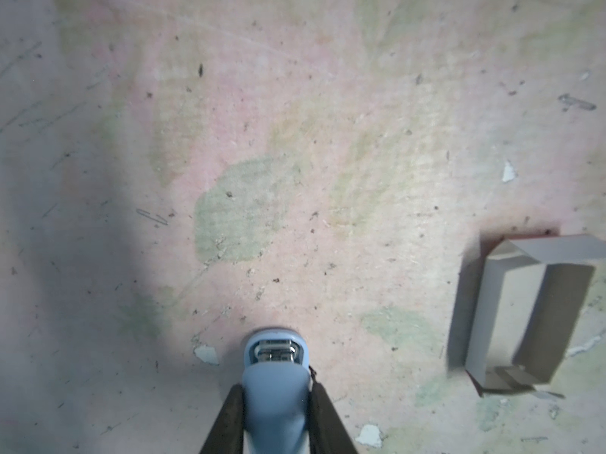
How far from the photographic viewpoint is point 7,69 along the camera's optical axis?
77 millimetres

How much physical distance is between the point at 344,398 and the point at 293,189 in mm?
100

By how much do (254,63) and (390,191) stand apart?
0.062 m

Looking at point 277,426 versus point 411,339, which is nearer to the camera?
point 277,426

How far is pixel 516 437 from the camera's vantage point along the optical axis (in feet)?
0.457

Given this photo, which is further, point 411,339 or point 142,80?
point 411,339

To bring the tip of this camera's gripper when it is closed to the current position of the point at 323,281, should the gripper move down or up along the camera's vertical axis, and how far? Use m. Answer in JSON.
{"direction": "up", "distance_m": 0.036}

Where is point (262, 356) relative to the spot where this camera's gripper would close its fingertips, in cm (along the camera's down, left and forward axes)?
(-0.4, 0.7, 1.9)

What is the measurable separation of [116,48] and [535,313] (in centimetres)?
18.5

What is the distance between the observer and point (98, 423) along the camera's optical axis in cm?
11.9

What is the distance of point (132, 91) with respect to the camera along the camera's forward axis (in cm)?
8.3

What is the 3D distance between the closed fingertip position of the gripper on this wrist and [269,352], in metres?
0.020

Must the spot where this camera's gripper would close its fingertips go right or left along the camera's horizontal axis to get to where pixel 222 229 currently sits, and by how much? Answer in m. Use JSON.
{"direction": "left", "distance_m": 0.021}

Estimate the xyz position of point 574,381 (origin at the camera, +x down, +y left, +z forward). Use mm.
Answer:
(68, -127, 131)

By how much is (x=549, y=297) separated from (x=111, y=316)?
187 millimetres

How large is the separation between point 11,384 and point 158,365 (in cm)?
8.0

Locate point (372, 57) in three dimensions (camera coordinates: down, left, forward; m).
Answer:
(-0.049, -0.021, 0.087)

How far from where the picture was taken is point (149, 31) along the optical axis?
0.259ft

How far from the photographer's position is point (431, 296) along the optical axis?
0.112m

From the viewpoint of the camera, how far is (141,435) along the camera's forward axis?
0.123 metres

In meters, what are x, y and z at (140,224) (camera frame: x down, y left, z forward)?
(-0.001, 0.064, 0.094)

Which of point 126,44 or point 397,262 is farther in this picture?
point 397,262

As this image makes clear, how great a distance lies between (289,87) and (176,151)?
0.044m

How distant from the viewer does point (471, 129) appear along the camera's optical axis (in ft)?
0.314

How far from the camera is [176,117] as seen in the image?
0.086 metres
